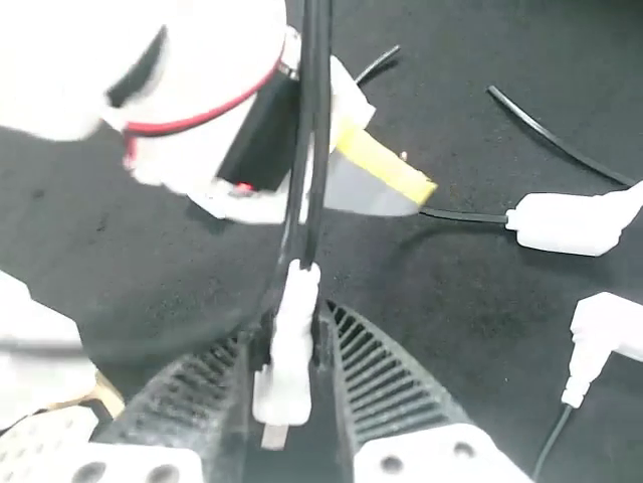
The range from the camera to pixel x=537, y=147 is 29.5 centimeters.
The z-distance from the camera to pixel x=602, y=383 is 23.8 centimeters.
In this image, the depth of pixel x=497, y=461 is roughly 7.4 centimeters.
In this image, the depth of pixel x=616, y=351 is roughly 24.0 centimeters.
Out of pixel x=49, y=142 and pixel x=192, y=93, closest to the camera is pixel x=192, y=93.
Seen from the camera, pixel x=392, y=134 lies at a depth of 30.0 centimeters.
The distance from pixel x=537, y=147 to pixel x=392, y=134 is 9.3 centimeters.
